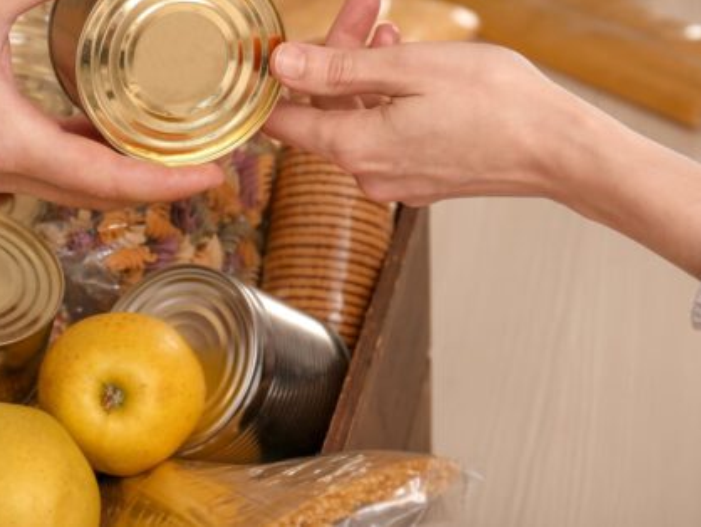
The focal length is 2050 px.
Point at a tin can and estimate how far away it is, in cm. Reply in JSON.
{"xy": [249, 365], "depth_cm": 87.4}
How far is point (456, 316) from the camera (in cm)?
109.6
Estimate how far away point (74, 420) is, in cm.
84.2
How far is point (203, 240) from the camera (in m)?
0.98
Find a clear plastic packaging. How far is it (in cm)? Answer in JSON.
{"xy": [616, 44], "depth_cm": 126.3}
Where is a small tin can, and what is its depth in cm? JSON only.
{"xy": [170, 52], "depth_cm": 86.1}
